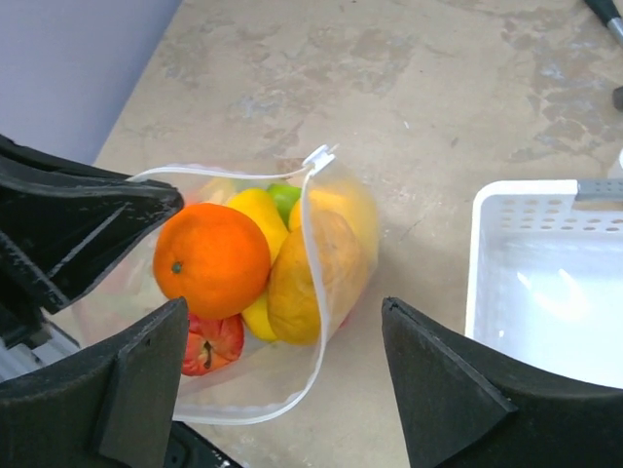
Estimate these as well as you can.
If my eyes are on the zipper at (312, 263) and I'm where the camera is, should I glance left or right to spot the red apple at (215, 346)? left
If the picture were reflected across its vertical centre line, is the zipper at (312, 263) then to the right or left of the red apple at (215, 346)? left
